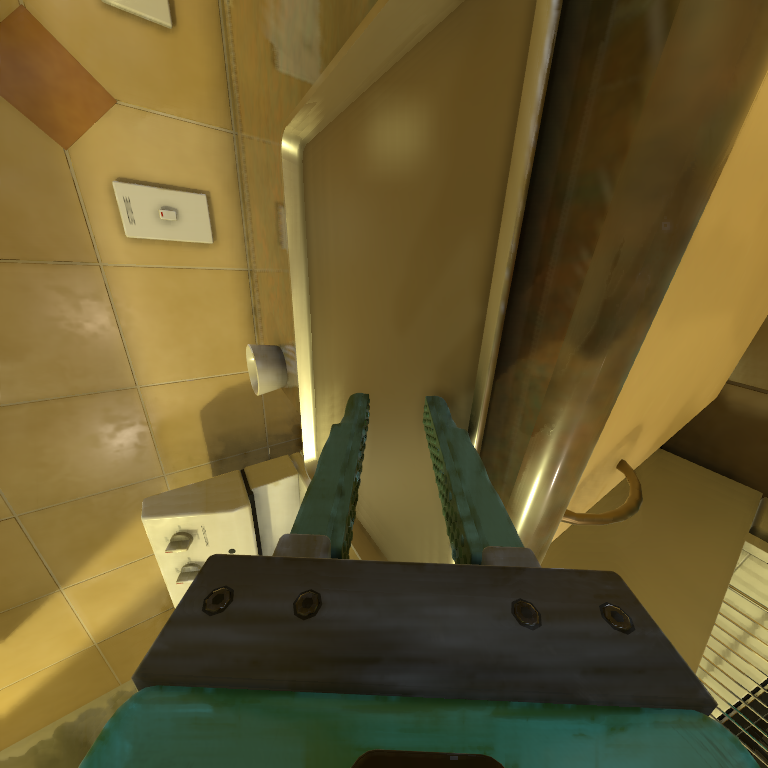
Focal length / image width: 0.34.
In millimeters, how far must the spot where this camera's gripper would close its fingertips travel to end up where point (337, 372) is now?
141

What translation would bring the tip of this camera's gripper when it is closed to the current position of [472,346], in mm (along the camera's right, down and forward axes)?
(38, -33, -20)

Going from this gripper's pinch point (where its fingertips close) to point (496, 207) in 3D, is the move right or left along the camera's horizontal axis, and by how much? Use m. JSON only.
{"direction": "right", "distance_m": 0.041}

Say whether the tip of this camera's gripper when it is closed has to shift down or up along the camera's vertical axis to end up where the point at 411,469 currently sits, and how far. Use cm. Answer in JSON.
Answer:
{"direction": "down", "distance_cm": 4.9}

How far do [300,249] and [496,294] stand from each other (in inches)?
10.19

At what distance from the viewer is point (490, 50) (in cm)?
11.5

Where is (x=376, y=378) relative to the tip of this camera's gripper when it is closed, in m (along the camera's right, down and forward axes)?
(-0.013, -0.018, 0.065)

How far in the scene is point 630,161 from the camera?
3.47 inches

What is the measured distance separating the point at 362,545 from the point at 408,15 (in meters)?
0.37

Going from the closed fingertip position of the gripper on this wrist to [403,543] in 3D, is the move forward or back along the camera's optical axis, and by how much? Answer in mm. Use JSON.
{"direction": "forward", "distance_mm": 74}

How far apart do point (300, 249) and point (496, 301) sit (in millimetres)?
260

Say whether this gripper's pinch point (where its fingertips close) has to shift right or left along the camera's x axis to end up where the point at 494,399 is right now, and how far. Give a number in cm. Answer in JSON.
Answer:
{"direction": "right", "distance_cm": 4.8}

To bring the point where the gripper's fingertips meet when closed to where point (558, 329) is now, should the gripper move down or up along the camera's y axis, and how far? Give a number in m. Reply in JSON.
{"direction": "up", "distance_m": 0.035}

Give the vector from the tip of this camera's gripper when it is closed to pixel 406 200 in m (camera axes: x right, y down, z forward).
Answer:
(0.006, -0.121, 0.002)

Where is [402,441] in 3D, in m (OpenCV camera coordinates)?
(0.014, 0.043, 0.217)

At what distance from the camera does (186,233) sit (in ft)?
1.55

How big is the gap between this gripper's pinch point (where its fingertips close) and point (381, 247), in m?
0.11

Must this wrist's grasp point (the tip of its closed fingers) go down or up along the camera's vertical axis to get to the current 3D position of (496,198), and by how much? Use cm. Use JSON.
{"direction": "up", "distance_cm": 9.3}

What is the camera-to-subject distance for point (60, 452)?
1.633ft

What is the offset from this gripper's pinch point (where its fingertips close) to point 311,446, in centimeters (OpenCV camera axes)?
(-10.6, 7.1, 22.7)
